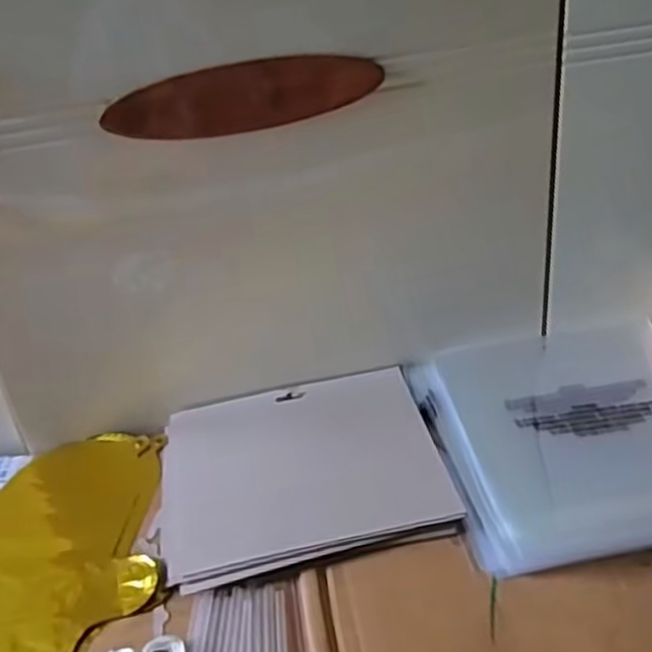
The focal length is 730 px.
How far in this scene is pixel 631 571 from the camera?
19.25 inches

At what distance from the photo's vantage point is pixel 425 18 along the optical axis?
2.313 feet

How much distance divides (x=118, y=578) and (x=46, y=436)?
0.545ft

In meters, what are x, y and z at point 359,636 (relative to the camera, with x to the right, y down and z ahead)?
(0.020, 0.185, 0.468)

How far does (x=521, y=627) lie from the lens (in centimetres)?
46.3

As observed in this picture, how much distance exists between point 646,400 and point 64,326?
47.9 cm

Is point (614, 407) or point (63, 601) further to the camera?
point (614, 407)

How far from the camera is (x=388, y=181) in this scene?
28.76 inches

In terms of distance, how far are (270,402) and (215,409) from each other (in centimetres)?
4.8

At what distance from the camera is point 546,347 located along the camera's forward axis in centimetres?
66.8

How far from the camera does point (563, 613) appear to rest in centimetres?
46.9

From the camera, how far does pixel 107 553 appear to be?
1.750 ft

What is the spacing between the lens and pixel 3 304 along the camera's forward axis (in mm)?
581

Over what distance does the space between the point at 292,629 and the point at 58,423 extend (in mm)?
278

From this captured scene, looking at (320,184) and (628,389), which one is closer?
(628,389)

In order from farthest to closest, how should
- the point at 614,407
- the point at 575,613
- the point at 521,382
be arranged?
1. the point at 521,382
2. the point at 614,407
3. the point at 575,613

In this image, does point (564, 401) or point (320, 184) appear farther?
point (320, 184)

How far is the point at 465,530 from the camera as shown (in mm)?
519

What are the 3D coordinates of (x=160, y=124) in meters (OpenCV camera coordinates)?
(-0.114, -0.139, 0.489)

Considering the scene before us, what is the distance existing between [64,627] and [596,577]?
33.8 centimetres

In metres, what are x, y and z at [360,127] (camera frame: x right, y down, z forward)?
(0.035, -0.199, 0.713)

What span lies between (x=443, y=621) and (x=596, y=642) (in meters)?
0.088

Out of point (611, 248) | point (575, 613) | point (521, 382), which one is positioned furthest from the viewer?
point (611, 248)
